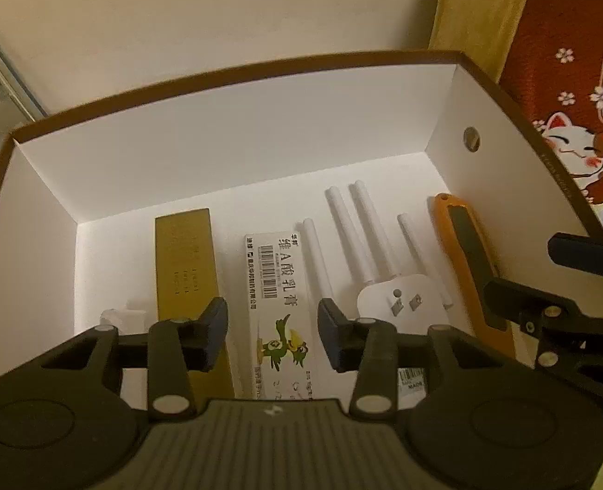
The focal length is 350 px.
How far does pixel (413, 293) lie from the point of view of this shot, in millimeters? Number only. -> 210
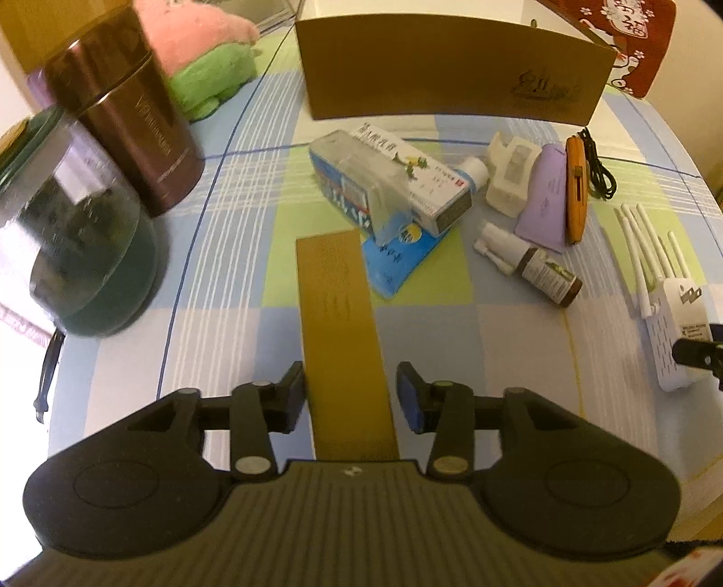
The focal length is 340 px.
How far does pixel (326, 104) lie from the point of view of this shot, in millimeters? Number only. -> 304
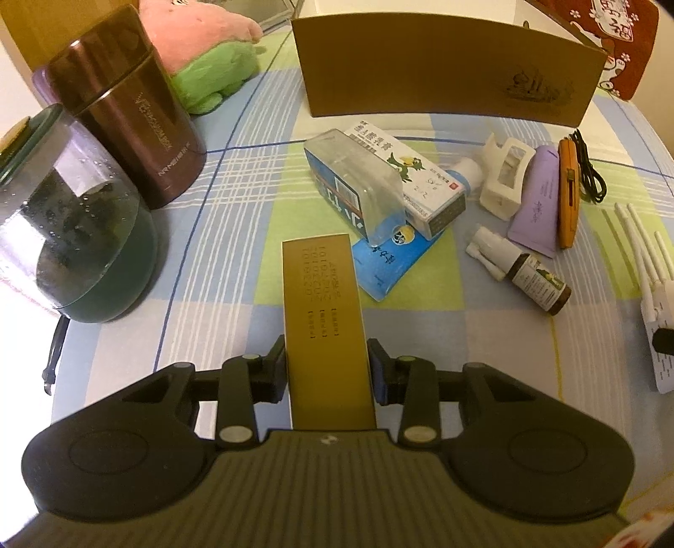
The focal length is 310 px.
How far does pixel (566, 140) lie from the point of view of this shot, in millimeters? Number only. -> 228
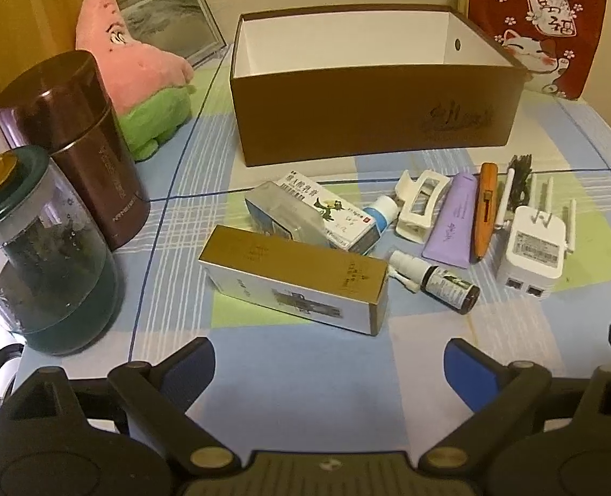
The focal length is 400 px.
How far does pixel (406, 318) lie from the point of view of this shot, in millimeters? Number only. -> 320
